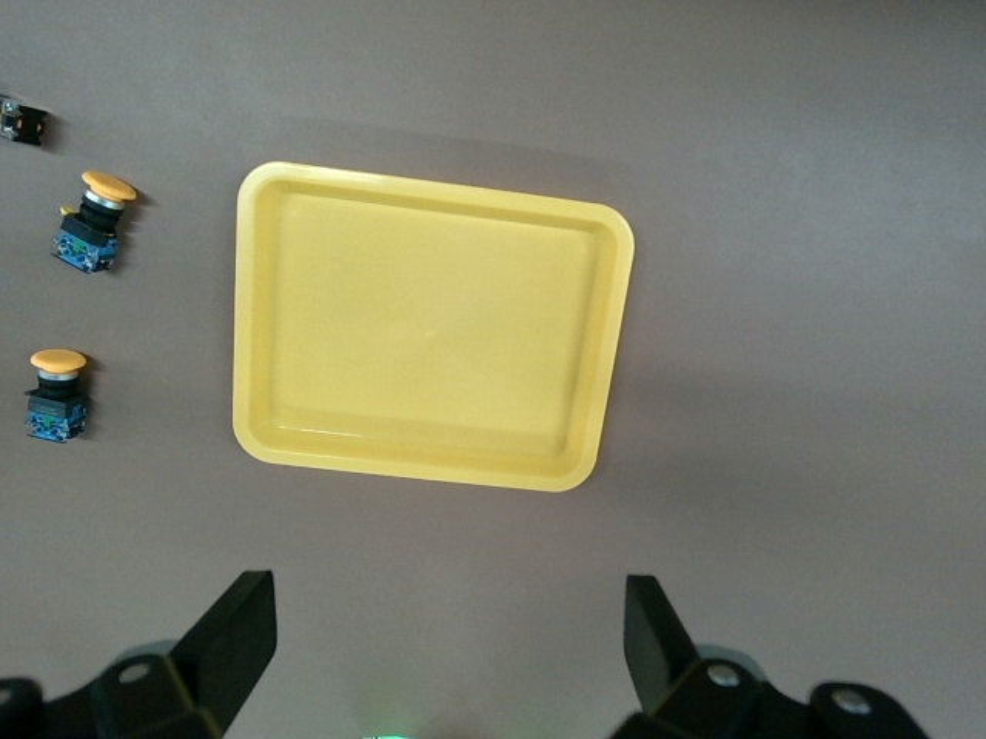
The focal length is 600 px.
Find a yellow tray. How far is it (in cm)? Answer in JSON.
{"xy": [247, 324], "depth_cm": 51.7}
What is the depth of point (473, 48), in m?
0.490
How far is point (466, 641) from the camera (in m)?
0.629
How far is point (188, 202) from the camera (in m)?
0.512
